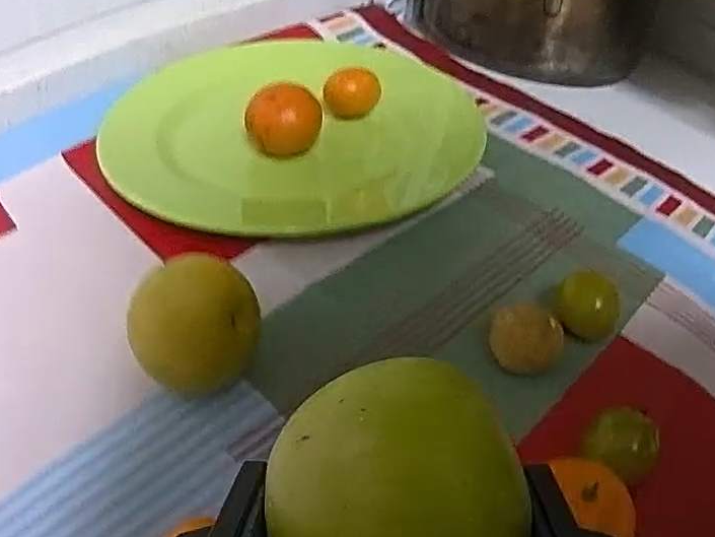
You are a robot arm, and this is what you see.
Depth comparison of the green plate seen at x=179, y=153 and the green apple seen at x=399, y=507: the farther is the green plate.
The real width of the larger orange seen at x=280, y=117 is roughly 41 mm.
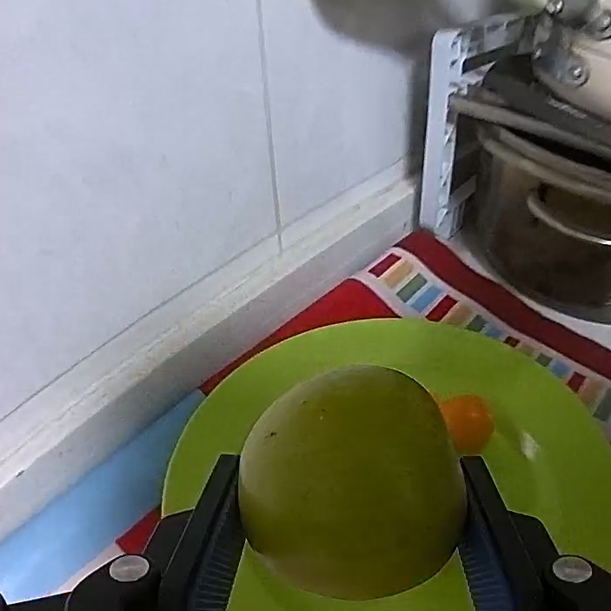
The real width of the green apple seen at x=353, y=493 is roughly 42 mm.
